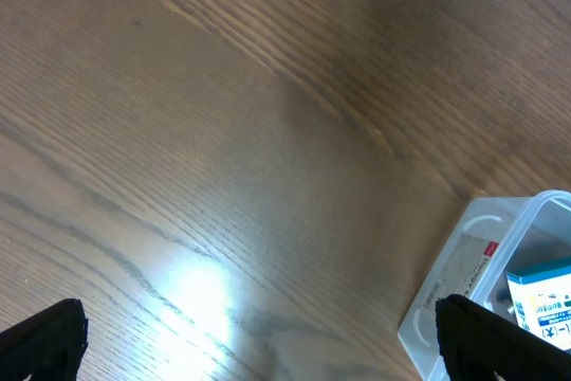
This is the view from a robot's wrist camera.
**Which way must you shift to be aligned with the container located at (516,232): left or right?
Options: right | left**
right

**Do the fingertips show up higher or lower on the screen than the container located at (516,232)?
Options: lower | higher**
lower

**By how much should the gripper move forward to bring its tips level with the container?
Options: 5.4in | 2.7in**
5.4in

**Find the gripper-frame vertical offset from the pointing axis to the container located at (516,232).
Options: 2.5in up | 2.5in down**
2.5in down

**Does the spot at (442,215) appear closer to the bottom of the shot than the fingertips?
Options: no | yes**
no

